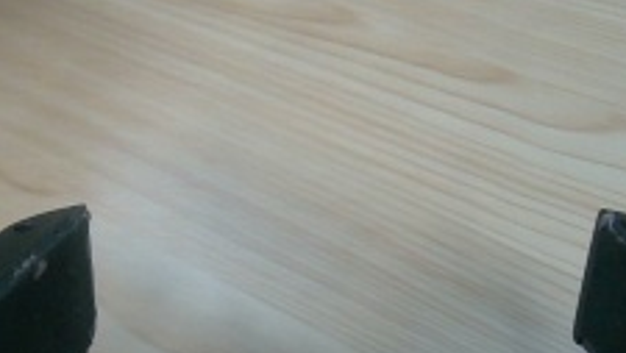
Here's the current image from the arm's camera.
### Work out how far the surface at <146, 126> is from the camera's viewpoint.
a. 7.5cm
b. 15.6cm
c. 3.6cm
b

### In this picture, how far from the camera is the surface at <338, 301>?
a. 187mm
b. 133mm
b

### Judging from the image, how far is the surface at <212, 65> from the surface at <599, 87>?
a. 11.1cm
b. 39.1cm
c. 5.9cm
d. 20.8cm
a

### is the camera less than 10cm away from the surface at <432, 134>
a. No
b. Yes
a

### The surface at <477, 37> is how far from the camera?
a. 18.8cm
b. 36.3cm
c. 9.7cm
a

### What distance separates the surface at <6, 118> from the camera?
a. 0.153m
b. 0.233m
a

